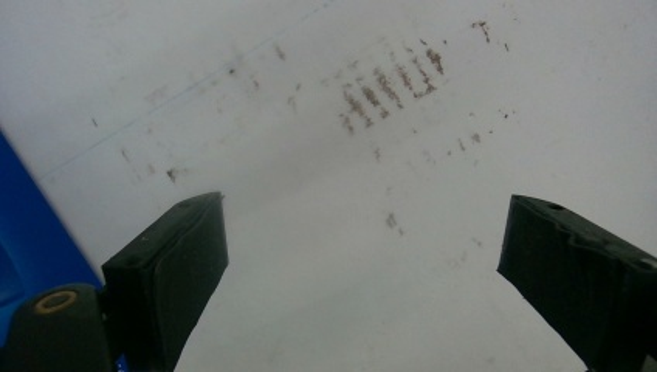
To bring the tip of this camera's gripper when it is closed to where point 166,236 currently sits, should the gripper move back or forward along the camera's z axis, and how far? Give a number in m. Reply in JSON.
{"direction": "back", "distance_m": 0.041}

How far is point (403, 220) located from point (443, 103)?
0.078 meters

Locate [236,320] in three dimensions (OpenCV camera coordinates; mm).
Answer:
(-63, 91, 229)

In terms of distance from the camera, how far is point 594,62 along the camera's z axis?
20.5 centimetres

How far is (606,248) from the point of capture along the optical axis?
0.214 ft

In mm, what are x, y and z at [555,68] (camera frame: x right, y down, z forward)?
(140, -72, 206)

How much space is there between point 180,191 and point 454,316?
0.201m

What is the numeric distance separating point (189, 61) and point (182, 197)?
0.086 metres

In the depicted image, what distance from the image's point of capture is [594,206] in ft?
0.714

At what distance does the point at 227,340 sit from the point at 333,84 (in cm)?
18.6

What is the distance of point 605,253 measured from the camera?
0.064 metres

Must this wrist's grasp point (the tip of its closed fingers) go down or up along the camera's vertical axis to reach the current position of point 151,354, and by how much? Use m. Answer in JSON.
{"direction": "down", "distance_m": 0.025}

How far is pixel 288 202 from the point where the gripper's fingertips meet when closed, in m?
0.110

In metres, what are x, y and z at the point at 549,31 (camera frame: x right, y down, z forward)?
(0.134, -0.094, 0.203)

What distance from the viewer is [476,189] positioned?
0.216 metres

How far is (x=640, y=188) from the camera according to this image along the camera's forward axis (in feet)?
0.709

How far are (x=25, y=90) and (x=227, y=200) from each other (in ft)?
0.465

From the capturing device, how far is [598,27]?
7.98 inches

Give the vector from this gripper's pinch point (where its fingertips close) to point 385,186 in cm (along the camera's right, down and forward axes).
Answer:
(2.6, -0.7, 10.2)

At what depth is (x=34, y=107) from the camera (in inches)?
8.25

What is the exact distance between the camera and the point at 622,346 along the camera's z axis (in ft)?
0.206

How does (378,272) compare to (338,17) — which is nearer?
(338,17)

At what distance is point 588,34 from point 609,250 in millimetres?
202
